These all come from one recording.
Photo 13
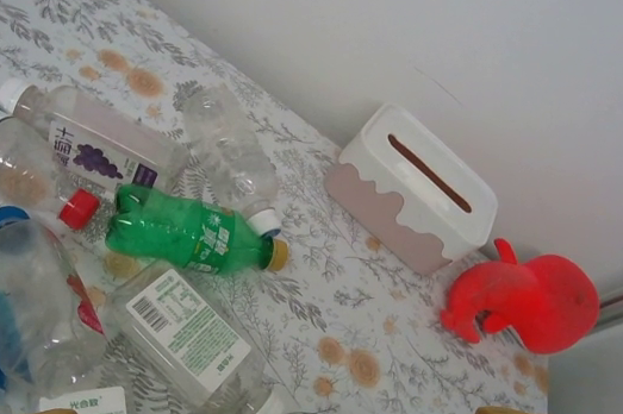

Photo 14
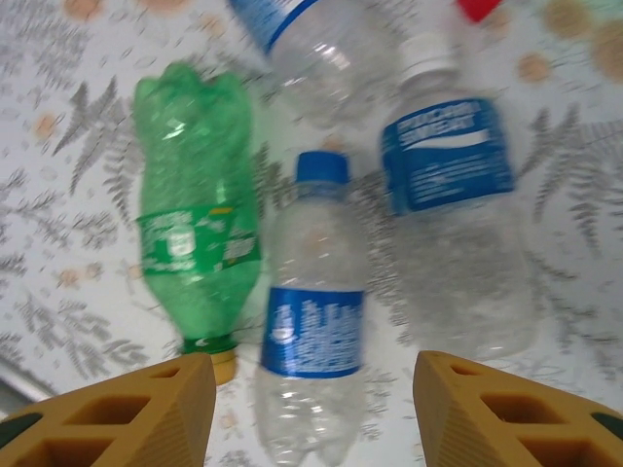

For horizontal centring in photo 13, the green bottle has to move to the right.
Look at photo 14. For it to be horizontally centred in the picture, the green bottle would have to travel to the right.
